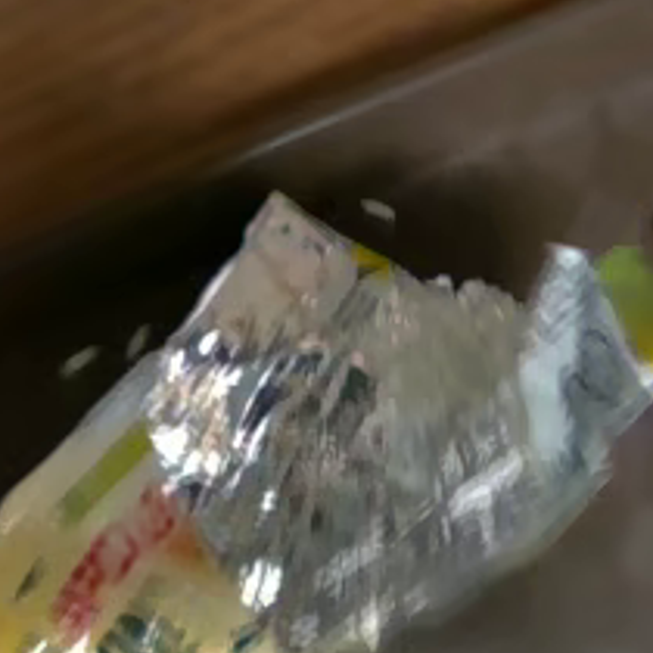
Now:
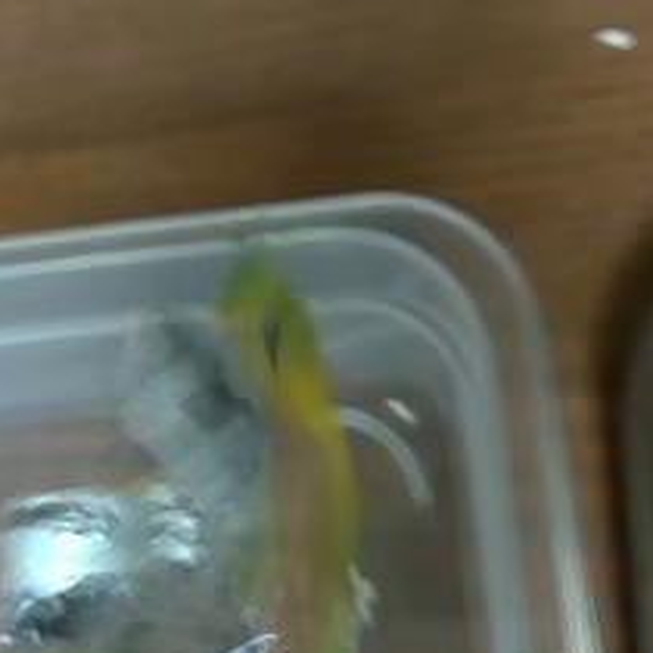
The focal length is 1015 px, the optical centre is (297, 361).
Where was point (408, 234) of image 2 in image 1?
out of view
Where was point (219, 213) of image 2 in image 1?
out of view
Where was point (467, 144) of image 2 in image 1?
out of view
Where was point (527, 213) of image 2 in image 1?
out of view
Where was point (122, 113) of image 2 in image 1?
out of view
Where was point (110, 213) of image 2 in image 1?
out of view
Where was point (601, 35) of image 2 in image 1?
out of view
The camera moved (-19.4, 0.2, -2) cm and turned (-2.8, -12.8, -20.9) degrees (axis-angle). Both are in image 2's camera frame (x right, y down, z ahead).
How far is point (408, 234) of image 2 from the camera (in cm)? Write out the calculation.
Match in image 1: out of view, so can't triangulate
Estimated depth ≈ 23.2 cm
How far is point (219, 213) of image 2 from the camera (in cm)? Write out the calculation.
Match in image 1: out of view, so can't triangulate
Estimated depth ≈ 24.0 cm
